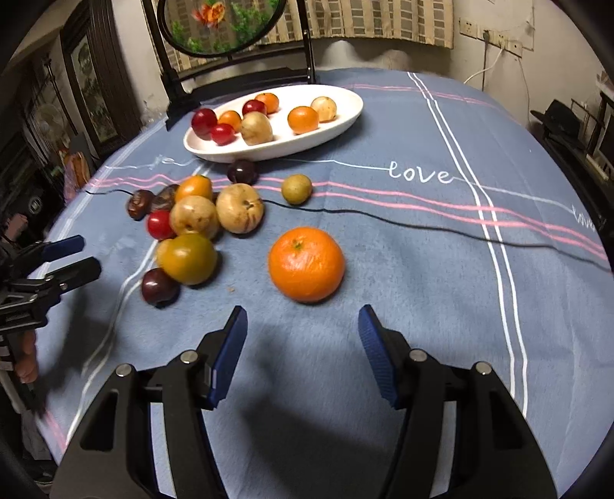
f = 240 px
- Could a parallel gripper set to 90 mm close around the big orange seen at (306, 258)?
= yes
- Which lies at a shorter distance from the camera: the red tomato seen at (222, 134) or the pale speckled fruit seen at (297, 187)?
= pale speckled fruit
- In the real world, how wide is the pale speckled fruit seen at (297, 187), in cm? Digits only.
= 2.7
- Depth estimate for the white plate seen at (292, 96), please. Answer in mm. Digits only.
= 353
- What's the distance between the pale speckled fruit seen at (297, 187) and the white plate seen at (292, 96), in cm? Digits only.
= 27.1
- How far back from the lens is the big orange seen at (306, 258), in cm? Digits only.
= 13.0
